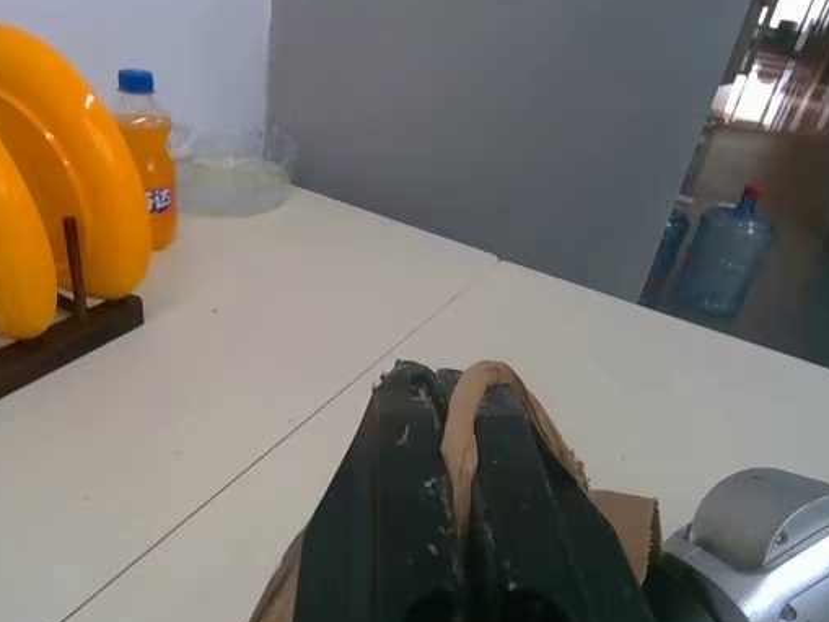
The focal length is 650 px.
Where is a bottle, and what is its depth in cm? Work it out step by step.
Pixel: (142, 119)
Edges: (128, 69), (175, 229)
Size in pixels = √((175 - 128)² + (229 - 69)²) = 167 px
Actual size ≈ 14.4 cm
Depth = focal length · actual size / size in pixels = 650 · 14.4 / 167 = 56.0 cm
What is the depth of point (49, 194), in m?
0.395
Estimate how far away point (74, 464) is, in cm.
36.3
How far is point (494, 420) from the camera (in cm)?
7.6
